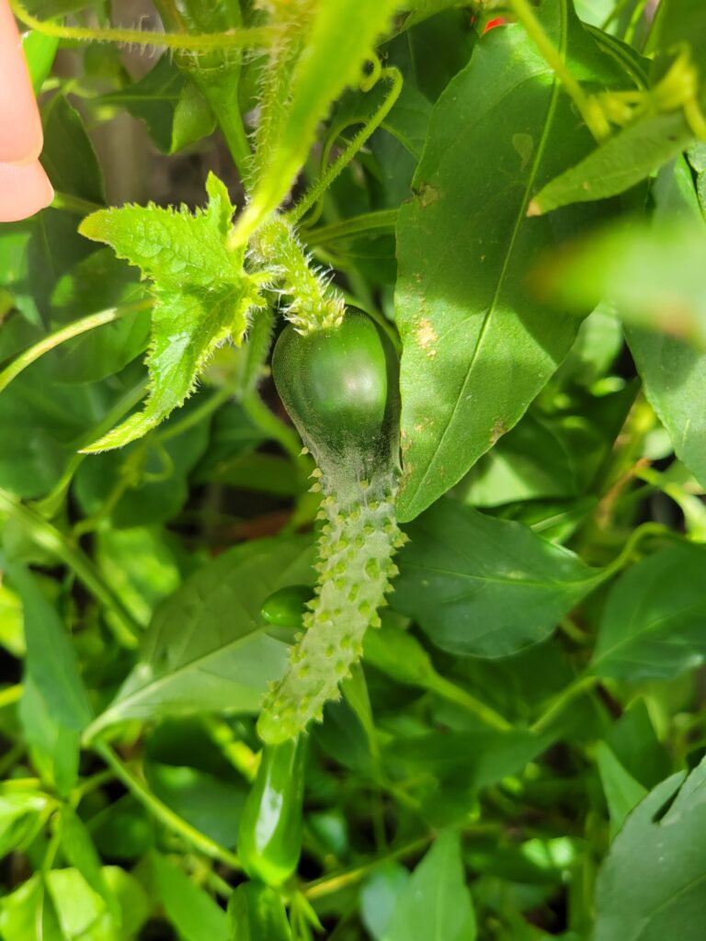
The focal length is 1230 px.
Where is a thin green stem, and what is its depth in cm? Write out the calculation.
Location: (351, 147)
Endpoints: (292, 222), (402, 77)
Size in the image = sqrt((402 - 292)^2 + (222 - 77)^2) = 182 px
Actual size ≈ 2.7 cm
Depth = focal length * actual size / size in the image = 1230 * 2.7 / 182 = 18.2 cm
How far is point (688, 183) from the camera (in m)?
0.178
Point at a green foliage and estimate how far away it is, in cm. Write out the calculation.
Location: (180, 295)
Endpoints: (165, 417), (211, 174)
Size in the image = sqrt((211 - 165)^2 + (417 - 174)^2) = 247 px
Actual size ≈ 3.4 cm
Depth = focal length * actual size / size in the image = 1230 * 3.4 / 247 = 16.9 cm
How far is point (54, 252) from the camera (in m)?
0.225
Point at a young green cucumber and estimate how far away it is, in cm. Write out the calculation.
Location: (352, 505)
Endpoints: (318, 716), (352, 310)
Size in the image = sqrt((352 - 318)^2 + (716 - 310)^2) = 407 px
Actual size ≈ 6.2 cm
Depth = focal length * actual size / size in the image = 1230 * 6.2 / 407 = 18.7 cm
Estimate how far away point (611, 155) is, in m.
0.152
